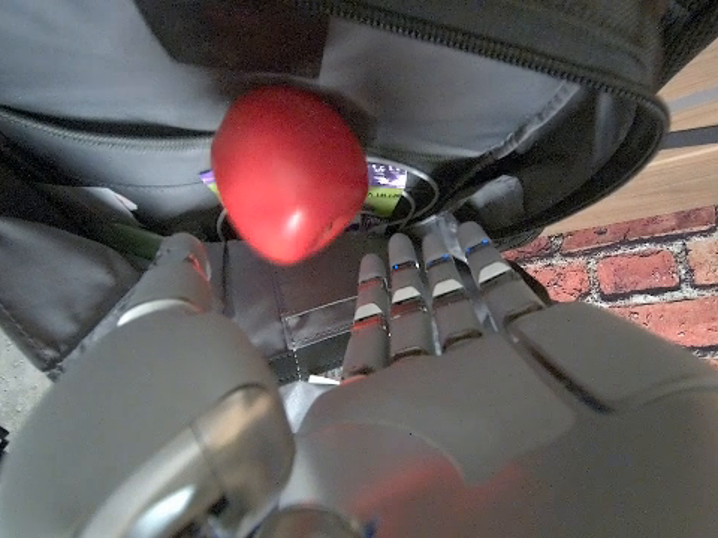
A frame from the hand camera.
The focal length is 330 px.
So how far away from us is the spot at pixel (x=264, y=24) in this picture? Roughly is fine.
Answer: 0.12 m.
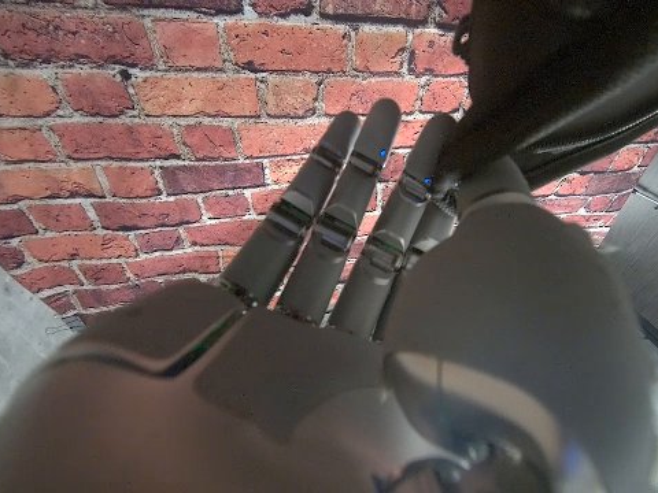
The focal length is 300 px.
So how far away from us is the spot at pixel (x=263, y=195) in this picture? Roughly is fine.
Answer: 0.67 m.
